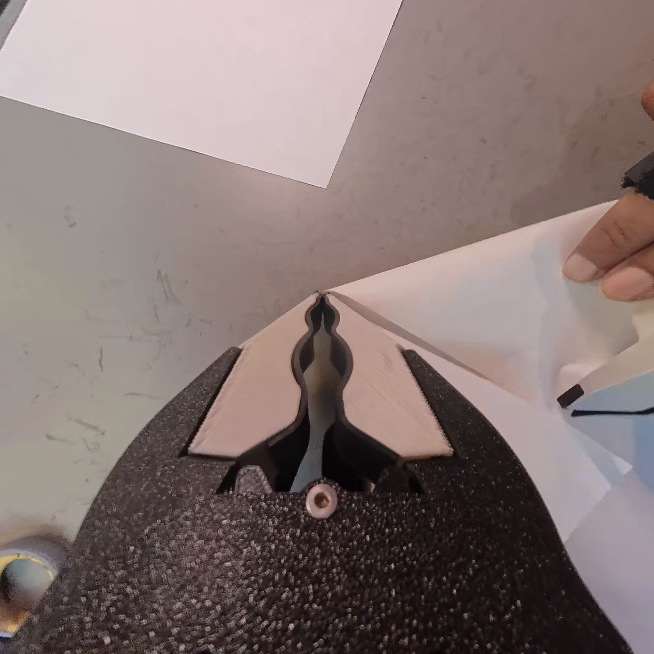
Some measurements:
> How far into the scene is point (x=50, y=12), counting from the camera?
Approximately 8.3 inches.
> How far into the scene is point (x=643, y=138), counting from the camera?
Approximately 5.7 inches.
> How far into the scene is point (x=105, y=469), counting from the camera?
Approximately 6.1 inches.
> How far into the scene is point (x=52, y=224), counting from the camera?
Approximately 7.2 inches.
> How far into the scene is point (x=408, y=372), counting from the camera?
Approximately 3.4 inches.
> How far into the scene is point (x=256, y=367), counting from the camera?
Approximately 3.5 inches.
